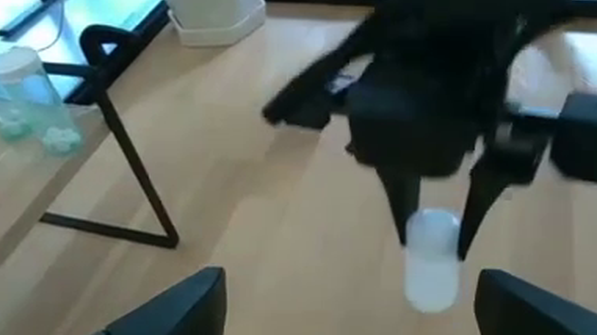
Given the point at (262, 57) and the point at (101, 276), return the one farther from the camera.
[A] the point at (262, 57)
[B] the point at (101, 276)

A

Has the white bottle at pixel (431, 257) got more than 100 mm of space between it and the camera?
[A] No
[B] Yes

B

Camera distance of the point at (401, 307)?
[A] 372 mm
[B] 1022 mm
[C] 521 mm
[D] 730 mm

A

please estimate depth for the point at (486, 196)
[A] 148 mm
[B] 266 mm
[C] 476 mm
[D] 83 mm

B

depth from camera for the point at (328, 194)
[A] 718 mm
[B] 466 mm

B

